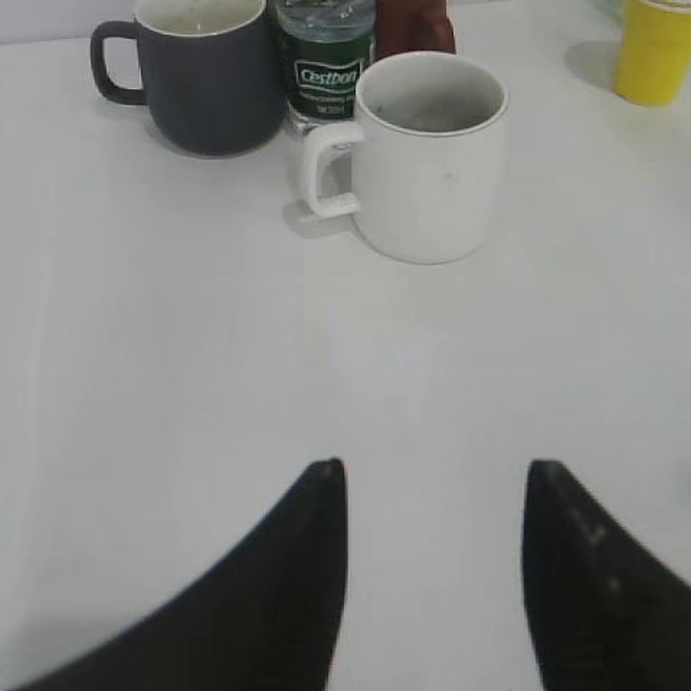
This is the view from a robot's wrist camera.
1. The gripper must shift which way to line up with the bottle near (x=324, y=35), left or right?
Hmm, left.
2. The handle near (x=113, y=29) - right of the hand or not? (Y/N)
N.
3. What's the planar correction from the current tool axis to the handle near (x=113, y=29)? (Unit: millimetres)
Go 195 millimetres left and 85 millimetres up.
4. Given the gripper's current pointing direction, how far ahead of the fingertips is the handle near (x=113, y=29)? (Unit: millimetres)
About 377 millimetres, forward only.
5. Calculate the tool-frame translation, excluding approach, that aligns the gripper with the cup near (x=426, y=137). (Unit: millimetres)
You'd move 1 millimetre left and 34 millimetres up.
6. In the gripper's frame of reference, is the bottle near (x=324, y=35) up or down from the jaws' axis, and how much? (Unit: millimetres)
Move 82 millimetres up.
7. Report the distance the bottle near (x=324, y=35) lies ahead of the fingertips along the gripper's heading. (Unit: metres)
It's 0.352 metres.
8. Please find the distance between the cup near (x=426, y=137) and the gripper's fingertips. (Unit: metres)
Around 0.264 metres to the cup near (x=426, y=137).
